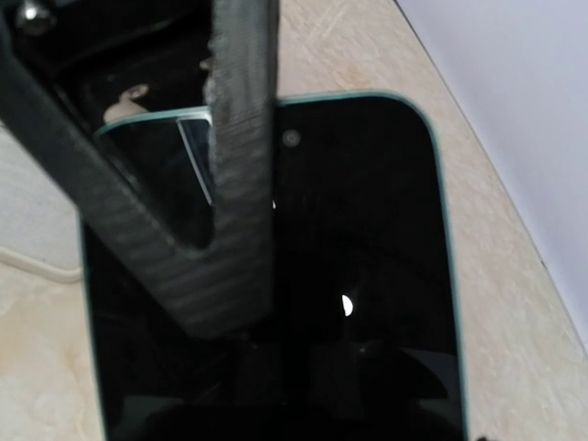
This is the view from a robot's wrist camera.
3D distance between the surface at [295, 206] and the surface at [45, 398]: 0.18m.
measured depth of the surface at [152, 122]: 0.09m.
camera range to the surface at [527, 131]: 0.54m.
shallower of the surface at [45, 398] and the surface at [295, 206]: The surface at [295, 206].
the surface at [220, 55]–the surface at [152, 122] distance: 0.02m.
